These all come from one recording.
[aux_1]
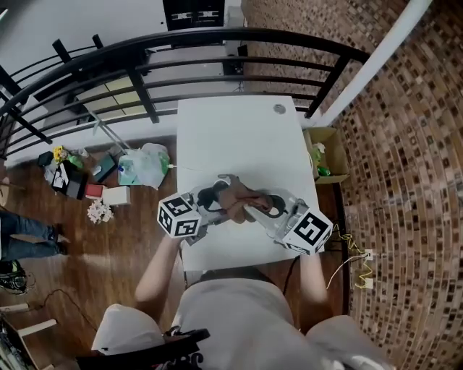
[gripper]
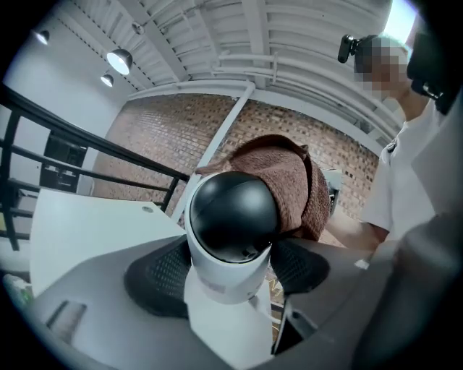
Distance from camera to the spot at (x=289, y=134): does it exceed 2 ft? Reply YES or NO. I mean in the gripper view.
YES
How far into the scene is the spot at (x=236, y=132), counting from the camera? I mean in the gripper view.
It's 4.3 ft away.
